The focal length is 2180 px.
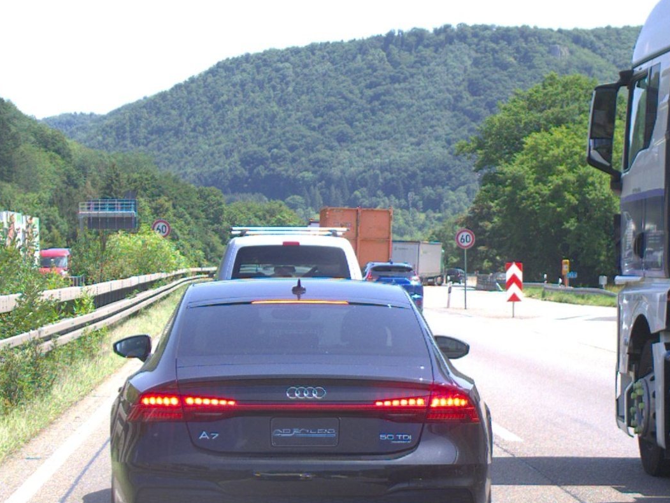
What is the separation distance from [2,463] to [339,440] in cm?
619

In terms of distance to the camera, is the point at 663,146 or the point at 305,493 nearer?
the point at 305,493

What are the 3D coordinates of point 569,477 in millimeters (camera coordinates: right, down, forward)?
(1700, 1627, 15900)

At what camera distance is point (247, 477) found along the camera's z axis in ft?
31.8

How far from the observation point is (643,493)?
14769mm

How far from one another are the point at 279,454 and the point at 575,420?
39.9 feet

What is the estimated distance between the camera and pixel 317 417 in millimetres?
9639

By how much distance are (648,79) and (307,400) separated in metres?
7.32

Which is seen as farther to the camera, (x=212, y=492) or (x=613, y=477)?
(x=613, y=477)

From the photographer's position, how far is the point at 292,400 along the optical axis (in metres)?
9.71

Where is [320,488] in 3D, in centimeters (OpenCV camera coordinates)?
(-6, 100, 932)

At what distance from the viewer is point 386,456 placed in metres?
9.63

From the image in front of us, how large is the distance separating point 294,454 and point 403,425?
502 millimetres

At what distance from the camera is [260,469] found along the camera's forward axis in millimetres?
9628

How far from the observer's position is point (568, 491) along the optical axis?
14806 millimetres

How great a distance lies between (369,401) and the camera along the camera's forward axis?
9.71m

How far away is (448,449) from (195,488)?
114 centimetres

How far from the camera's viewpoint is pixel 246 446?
9.66 metres

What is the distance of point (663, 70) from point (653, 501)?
3506 mm

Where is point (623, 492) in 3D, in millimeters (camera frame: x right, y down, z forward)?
(1955, 1617, 14820)
